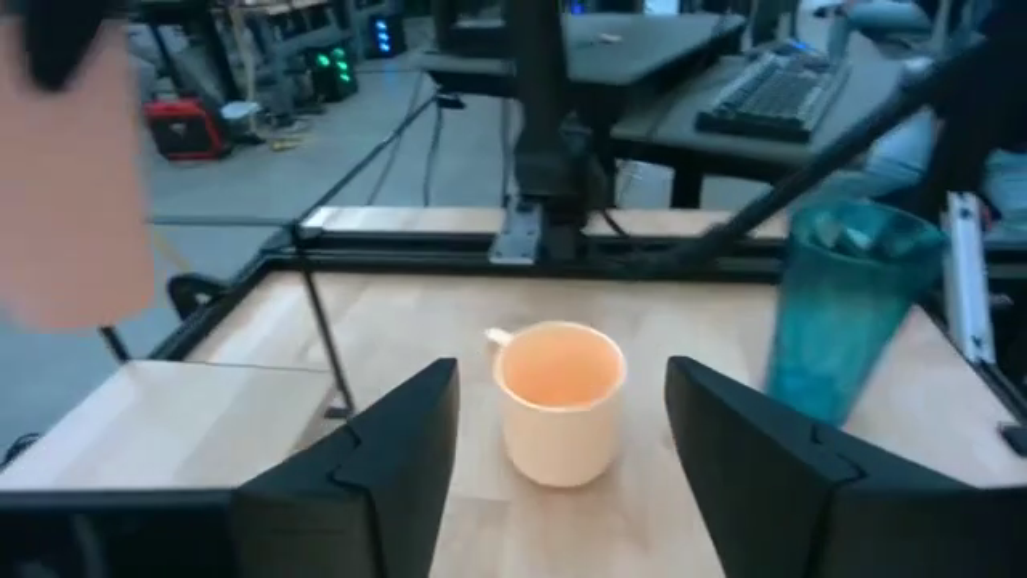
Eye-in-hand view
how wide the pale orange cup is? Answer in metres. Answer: That'd be about 0.075 m.
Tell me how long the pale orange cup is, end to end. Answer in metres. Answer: About 0.115 m, I think.
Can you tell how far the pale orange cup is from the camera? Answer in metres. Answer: About 0.377 m.
